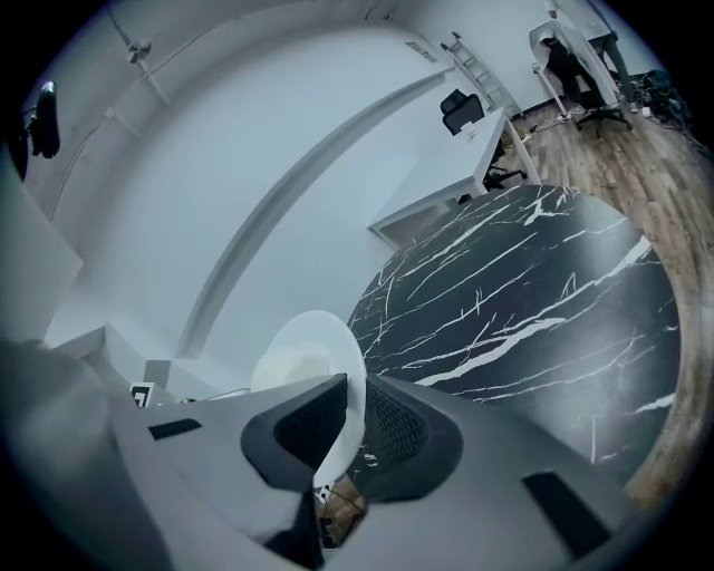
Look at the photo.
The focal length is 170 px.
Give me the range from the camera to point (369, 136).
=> 123.3 centimeters.
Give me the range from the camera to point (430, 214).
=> 148.4 centimeters.
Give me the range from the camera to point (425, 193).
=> 72.0 centimeters.
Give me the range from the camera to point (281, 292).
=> 121.3 centimeters.
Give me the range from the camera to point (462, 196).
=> 56.2 centimeters.
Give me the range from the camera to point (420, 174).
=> 103.8 centimeters.
